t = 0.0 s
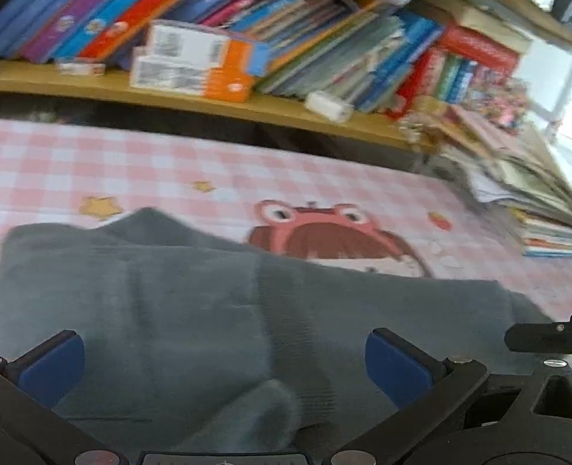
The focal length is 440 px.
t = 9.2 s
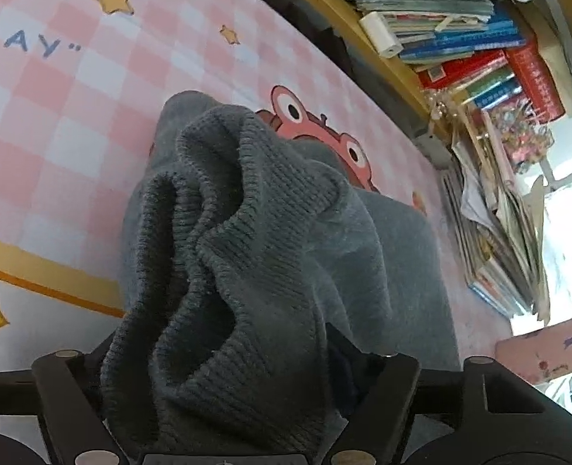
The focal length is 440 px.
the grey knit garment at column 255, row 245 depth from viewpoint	10.9 cm.
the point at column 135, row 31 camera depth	23.4 cm.
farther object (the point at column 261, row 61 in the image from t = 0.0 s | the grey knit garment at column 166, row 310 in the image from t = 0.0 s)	The point at column 261, row 61 in the image from t = 0.0 s.
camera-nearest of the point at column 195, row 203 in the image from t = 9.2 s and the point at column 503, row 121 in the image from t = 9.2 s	The point at column 195, row 203 in the image from t = 9.2 s.
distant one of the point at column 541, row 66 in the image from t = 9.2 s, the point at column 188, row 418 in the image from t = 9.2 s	The point at column 541, row 66 in the image from t = 9.2 s.
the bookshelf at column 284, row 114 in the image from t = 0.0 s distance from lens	54.1 cm.
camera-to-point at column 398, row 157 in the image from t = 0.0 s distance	70.3 cm.
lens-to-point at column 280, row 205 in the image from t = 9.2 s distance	11.7 cm.
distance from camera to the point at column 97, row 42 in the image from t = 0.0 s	45.7 cm.
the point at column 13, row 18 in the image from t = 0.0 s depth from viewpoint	40.1 cm.
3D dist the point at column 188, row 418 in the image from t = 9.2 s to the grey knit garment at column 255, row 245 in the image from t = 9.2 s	4.5 cm.
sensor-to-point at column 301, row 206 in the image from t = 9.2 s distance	12.3 cm.
